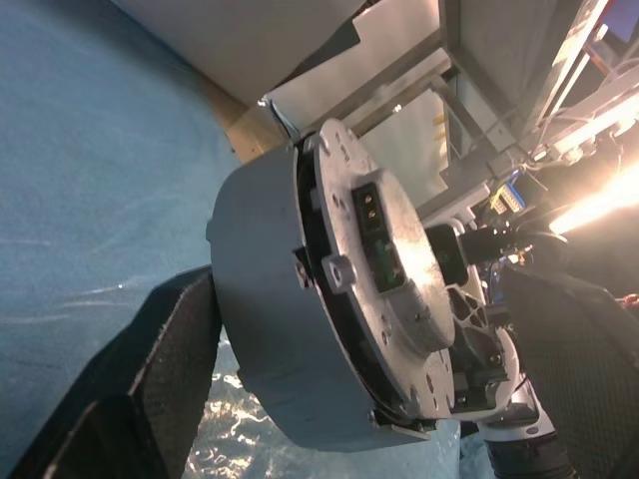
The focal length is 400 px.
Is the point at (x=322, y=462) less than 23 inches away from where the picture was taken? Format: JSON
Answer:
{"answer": true}
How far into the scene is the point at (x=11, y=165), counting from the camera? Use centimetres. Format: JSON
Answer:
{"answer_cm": 18.9}
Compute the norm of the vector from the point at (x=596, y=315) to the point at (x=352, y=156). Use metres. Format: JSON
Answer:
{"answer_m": 0.071}
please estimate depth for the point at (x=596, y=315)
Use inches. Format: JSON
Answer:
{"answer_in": 2.8}
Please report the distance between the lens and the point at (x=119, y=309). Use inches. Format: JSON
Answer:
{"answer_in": 7.7}
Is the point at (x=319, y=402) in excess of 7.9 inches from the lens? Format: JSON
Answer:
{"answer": false}
